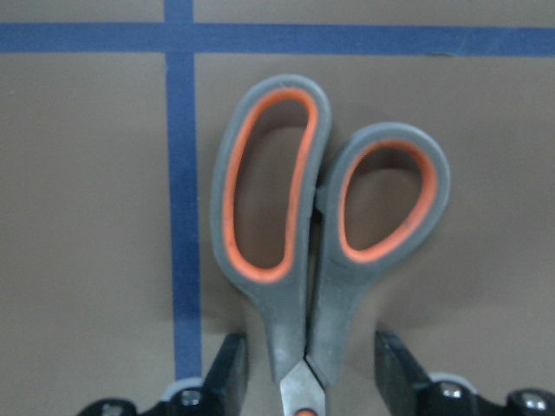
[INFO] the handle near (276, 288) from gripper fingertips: 4.1 cm
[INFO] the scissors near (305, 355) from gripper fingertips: 1.8 cm
